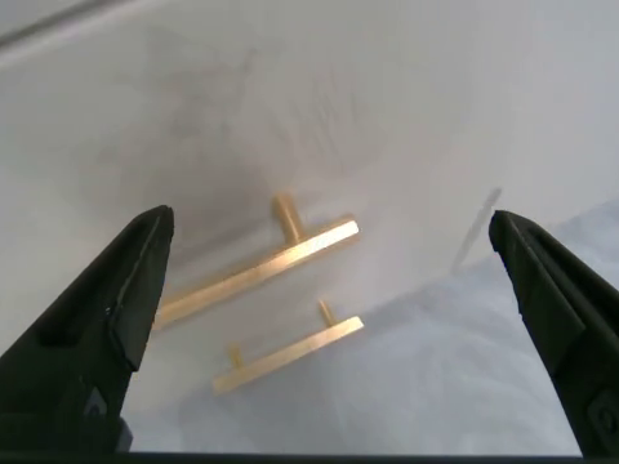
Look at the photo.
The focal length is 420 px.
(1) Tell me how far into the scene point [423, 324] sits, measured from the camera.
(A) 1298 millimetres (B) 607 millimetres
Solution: B
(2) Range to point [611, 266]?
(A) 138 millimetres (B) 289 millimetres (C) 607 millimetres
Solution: C
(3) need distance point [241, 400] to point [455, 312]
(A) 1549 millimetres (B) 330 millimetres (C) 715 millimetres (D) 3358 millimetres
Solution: B
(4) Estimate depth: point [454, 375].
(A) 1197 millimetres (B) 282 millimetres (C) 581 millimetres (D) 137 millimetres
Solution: C
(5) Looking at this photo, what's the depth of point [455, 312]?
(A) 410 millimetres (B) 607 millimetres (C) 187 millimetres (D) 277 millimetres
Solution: B
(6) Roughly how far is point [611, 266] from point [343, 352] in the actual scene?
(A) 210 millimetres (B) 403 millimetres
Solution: B
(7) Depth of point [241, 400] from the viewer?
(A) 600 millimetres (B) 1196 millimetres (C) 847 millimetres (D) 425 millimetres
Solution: A
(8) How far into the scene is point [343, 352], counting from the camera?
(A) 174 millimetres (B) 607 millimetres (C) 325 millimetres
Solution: B
